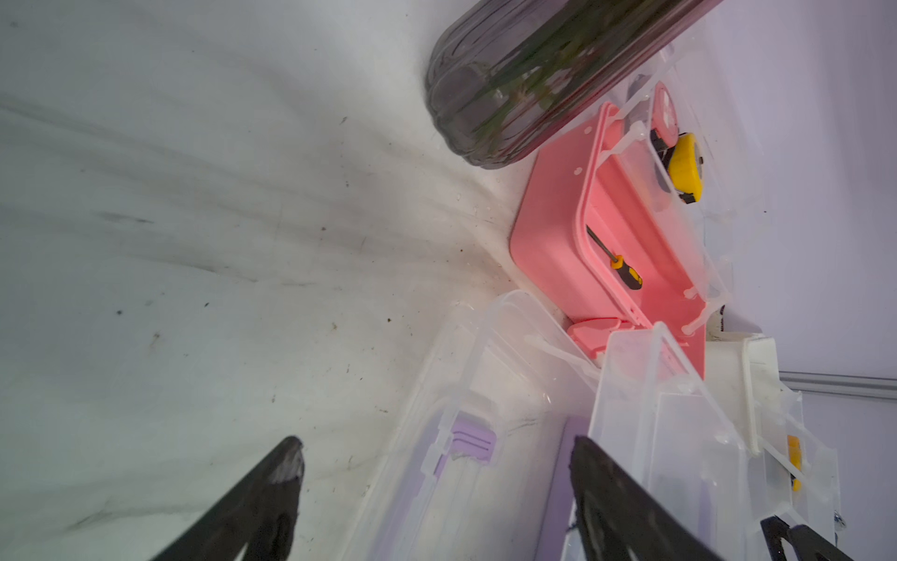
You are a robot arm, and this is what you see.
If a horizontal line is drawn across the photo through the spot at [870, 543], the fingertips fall above it.
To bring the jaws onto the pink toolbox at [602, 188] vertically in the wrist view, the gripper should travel 1.2 centimeters up.
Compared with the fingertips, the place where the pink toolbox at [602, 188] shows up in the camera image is higher.
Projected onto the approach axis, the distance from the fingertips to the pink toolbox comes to 29.5 centimeters.
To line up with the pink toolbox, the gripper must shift right.
